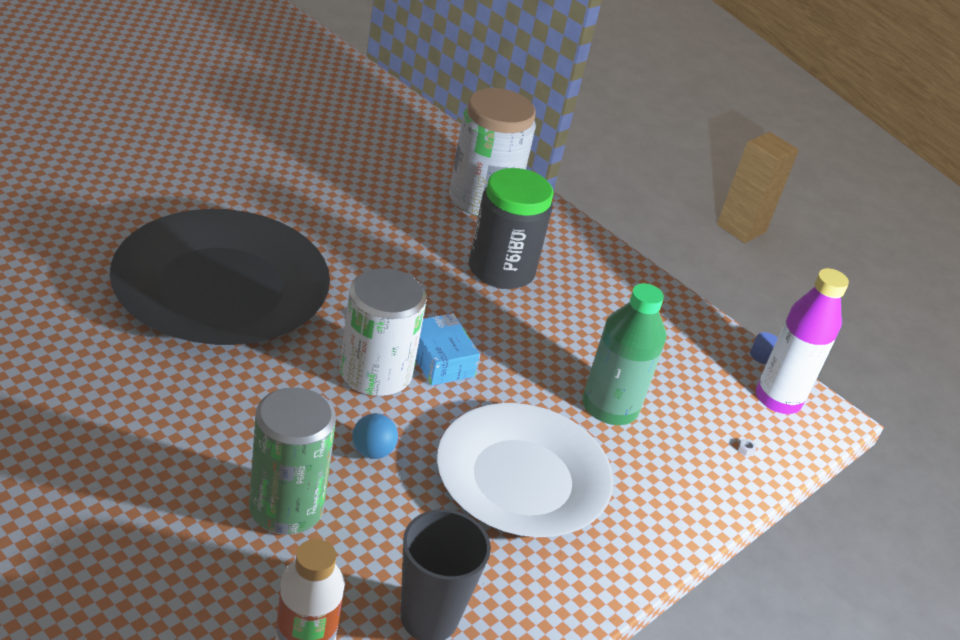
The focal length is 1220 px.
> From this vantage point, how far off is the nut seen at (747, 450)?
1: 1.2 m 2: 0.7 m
1
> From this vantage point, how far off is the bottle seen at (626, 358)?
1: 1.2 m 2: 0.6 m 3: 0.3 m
1
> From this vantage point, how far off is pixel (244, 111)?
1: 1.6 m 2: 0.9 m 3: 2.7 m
1
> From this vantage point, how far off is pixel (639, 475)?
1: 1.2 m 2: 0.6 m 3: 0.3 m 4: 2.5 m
1
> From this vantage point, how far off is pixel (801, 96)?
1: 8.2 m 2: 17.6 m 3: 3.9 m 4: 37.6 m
3
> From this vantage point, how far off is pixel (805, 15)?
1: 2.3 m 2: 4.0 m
2
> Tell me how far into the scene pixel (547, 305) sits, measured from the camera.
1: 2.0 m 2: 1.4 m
2
